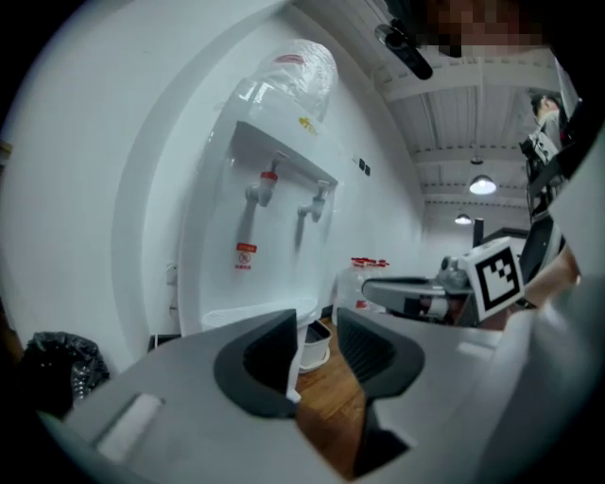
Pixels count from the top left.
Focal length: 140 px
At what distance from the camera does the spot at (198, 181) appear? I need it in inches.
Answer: Estimated at 5 inches.
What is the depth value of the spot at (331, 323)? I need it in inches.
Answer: Around 35 inches.
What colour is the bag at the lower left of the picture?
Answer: The bag is black.
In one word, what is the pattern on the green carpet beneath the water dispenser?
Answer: Wooden
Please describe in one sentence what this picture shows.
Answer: The picture shows a fisheye view past a gripper's jaws towards a white water dispenser against a white wall, with a second gripper bearing a black-and-white marker on the right.
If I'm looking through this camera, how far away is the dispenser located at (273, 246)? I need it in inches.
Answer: Somewhere near 10 inches.
